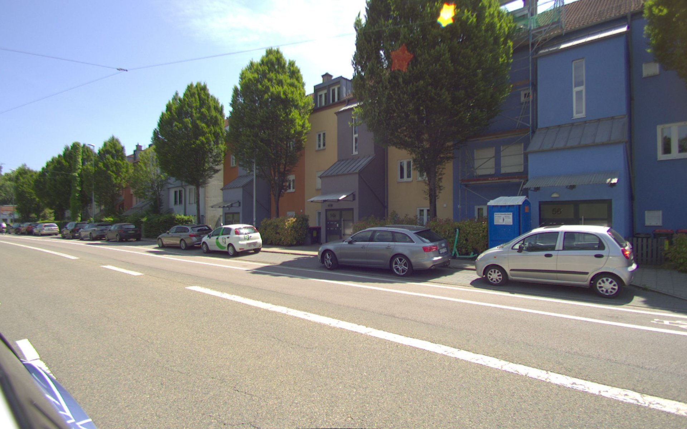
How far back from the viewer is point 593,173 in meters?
12.2

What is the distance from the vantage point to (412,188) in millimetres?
19876

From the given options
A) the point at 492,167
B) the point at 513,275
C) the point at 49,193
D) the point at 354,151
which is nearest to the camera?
the point at 513,275

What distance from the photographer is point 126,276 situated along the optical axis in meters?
9.54

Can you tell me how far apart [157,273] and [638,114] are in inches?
692

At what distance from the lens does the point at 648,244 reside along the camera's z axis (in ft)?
36.3

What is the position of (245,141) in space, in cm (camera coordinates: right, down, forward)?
(-547, -416, 2111)

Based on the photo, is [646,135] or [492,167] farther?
[492,167]

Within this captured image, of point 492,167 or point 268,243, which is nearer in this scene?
point 492,167

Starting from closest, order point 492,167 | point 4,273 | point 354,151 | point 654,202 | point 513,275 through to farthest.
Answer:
point 513,275
point 4,273
point 654,202
point 492,167
point 354,151

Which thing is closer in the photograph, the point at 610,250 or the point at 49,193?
the point at 610,250

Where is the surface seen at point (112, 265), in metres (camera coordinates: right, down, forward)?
(-7.79, 1.76, 12.32)

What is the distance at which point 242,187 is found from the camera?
26730 mm

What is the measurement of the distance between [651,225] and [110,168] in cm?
4684

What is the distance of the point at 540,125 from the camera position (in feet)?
48.0

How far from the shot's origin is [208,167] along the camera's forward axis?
97.3 feet

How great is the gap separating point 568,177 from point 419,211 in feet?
26.1

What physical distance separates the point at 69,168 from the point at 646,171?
58461 mm

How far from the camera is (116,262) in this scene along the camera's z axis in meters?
13.7

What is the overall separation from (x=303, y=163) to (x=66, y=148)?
135ft

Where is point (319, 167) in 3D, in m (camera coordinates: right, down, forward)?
(-1.28, -3.09, 24.80)

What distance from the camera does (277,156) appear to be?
21385 mm

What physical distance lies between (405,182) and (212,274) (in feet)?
41.8
